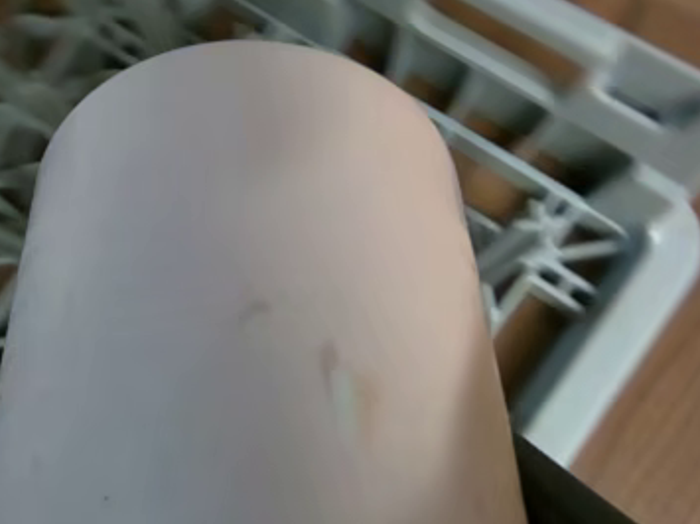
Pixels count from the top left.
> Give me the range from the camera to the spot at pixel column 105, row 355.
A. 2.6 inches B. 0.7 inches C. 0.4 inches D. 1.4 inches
A
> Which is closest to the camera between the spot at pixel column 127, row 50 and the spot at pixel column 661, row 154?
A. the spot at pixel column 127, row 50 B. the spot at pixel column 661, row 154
B
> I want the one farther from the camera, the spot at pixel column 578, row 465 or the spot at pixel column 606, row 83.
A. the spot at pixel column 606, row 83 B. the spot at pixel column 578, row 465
B
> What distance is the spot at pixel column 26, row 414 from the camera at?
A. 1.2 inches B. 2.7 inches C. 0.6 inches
B
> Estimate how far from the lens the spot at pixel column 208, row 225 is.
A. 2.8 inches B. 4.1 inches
A
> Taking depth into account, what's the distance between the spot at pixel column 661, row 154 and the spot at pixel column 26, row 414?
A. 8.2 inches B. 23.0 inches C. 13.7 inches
A
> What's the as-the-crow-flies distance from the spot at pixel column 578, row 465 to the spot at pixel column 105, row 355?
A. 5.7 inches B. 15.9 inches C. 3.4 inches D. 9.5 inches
D
